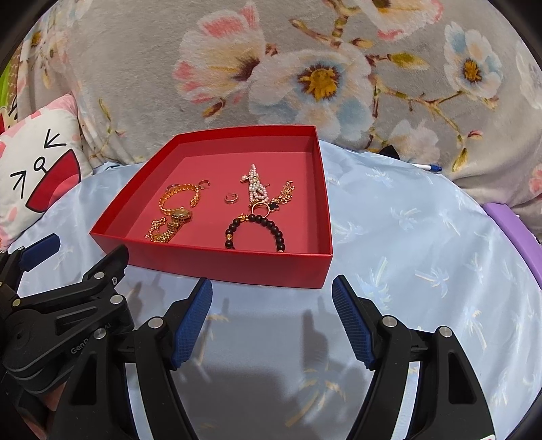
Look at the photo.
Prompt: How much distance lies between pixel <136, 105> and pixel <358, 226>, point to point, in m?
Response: about 0.48 meters

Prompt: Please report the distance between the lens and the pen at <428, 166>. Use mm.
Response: about 333 millimeters

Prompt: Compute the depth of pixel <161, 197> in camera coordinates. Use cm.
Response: about 26 centimeters

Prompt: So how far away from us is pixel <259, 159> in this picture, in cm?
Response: about 32 centimeters

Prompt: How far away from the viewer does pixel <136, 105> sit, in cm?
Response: about 32 centimeters

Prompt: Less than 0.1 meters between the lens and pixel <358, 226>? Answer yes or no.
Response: no

